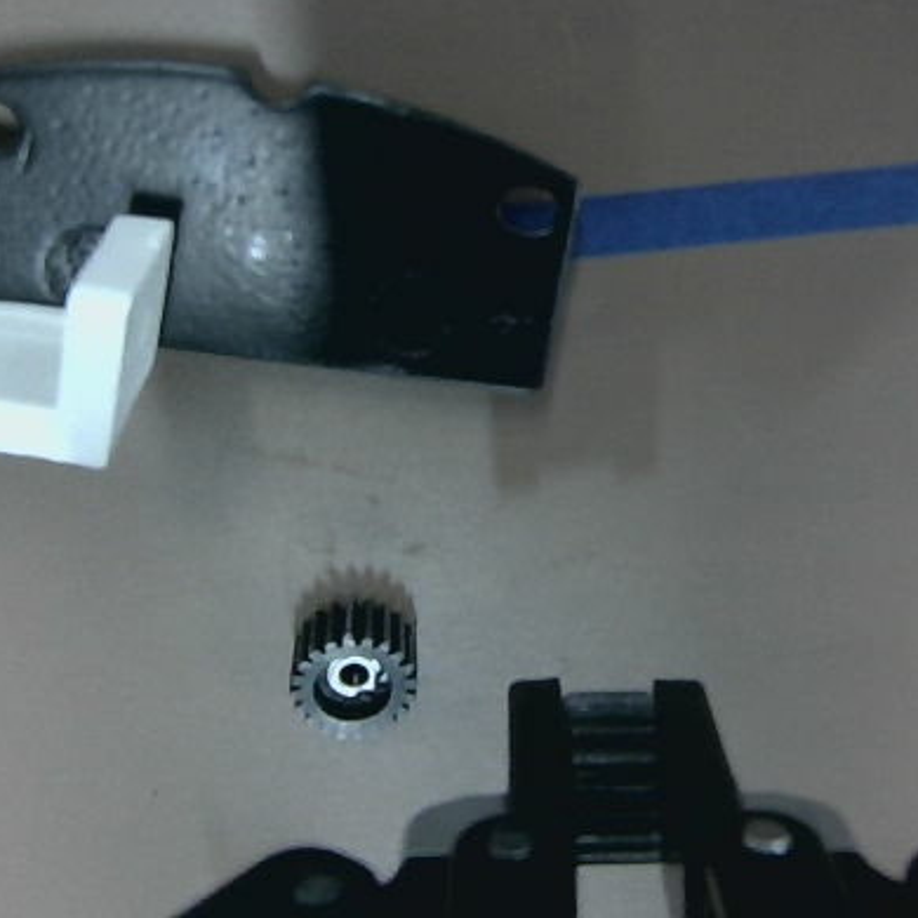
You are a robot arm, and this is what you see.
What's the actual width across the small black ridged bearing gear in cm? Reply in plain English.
The real width of the small black ridged bearing gear is roughly 2.1 centimeters.
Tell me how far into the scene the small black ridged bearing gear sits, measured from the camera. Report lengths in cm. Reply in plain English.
Along the camera's viewing axis, the small black ridged bearing gear is 18.8 centimeters out.
